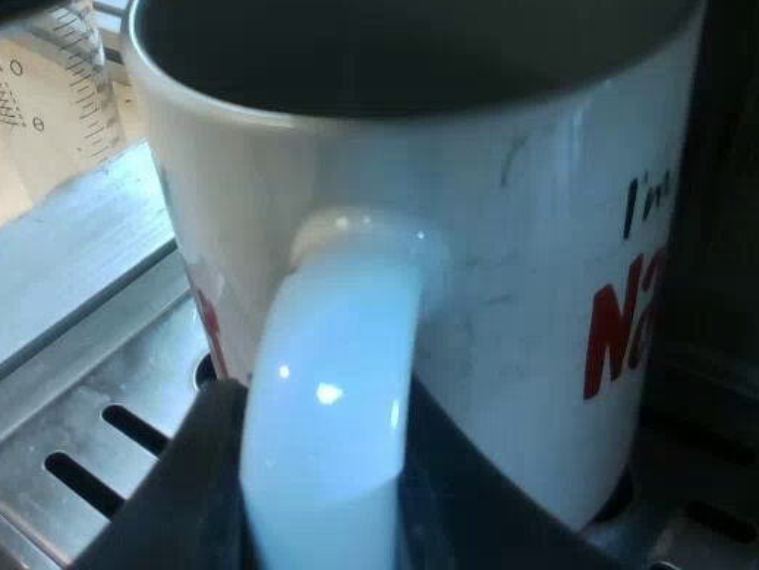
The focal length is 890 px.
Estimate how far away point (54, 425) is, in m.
0.196
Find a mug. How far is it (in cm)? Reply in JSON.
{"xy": [482, 204], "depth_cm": 10.5}
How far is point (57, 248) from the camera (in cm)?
25.7
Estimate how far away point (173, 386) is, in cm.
20.1
